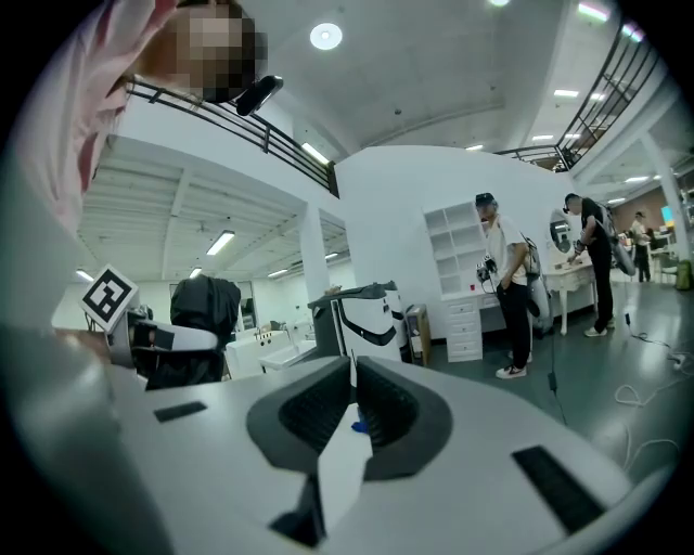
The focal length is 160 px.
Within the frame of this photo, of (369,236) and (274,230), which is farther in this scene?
(274,230)

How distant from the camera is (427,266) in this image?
2235 millimetres

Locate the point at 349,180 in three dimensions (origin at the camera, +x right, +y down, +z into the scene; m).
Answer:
(-0.010, -1.853, 2.865)

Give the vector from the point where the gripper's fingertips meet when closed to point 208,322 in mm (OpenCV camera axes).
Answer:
(-162, 1, 50)

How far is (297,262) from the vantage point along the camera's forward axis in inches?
213.41

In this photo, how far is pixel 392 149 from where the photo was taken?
7.926 feet

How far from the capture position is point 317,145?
4.71m

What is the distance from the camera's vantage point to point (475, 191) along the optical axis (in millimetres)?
1836

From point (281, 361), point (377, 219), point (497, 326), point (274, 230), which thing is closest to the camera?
point (281, 361)

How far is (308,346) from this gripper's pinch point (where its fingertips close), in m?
1.93

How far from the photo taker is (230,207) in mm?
2051

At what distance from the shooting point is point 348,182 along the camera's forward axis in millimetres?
2881

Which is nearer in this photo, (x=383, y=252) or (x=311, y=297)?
(x=311, y=297)

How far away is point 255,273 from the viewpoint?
547.3 cm

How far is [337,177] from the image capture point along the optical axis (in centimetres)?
300.6

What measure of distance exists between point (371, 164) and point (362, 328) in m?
2.84

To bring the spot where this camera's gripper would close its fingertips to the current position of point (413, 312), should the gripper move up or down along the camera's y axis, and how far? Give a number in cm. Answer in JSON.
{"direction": "down", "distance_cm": 34.2}

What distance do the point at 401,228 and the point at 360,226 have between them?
2.390 ft

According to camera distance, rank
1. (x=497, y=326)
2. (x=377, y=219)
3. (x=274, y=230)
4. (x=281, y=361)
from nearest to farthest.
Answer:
(x=281, y=361), (x=497, y=326), (x=377, y=219), (x=274, y=230)

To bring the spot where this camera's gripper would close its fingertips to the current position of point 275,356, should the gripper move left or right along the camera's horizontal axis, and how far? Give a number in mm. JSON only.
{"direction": "left", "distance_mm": 803}

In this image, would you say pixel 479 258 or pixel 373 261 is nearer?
pixel 479 258

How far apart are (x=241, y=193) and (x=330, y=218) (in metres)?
1.44

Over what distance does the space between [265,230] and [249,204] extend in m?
0.96

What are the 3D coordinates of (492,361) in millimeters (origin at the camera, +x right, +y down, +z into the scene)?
(1519, 898, 1302)

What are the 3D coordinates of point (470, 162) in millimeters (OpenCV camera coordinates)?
(1794, -1729, 1825)

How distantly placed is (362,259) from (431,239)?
1161 mm

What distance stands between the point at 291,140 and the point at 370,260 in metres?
2.48
